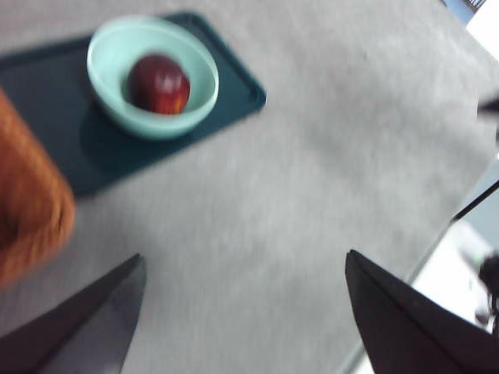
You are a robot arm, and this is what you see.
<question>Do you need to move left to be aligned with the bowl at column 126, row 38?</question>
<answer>Yes</answer>
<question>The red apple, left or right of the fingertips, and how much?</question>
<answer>3.2 inches left, more or less.</answer>
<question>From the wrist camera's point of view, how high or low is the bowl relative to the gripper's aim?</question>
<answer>You need 2.3 inches up.</answer>
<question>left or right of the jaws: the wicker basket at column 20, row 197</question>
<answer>Left, as far as I can tell.</answer>
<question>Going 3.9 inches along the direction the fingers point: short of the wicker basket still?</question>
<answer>Yes</answer>
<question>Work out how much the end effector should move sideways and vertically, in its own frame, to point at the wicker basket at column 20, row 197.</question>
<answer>Go 6.6 inches left and 1.9 inches down.</answer>
